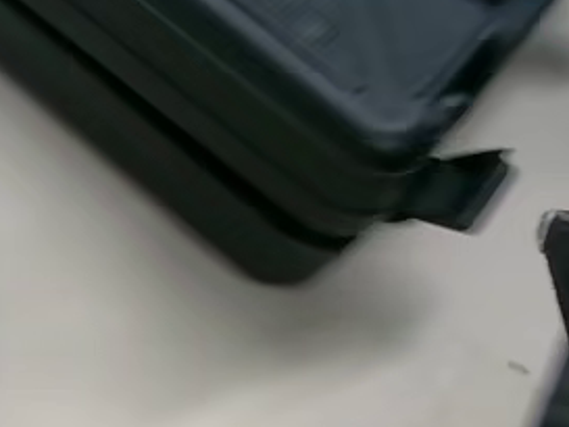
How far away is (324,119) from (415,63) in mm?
26

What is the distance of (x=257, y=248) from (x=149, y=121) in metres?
0.042

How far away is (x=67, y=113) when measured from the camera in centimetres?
21.8

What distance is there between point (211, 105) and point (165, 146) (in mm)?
23

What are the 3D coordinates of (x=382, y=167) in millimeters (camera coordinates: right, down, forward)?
(20, -9, 175)

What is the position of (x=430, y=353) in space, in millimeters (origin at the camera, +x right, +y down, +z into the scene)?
(38, 37, 217)

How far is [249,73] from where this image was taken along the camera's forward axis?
17.7 cm

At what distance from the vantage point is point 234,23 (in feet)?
0.570

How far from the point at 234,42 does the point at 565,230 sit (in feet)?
0.309

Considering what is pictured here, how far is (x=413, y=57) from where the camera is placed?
0.184 meters

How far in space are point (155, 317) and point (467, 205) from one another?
8.7 centimetres

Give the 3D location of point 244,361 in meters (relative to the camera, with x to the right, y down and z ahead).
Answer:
(-0.010, 0.036, 0.198)

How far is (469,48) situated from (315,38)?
0.037 meters

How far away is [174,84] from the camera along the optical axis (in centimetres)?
19.2

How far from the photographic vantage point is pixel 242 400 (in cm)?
19.3

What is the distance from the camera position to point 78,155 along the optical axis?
0.213 metres

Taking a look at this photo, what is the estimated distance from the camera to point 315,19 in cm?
18.1

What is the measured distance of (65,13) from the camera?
0.199 metres
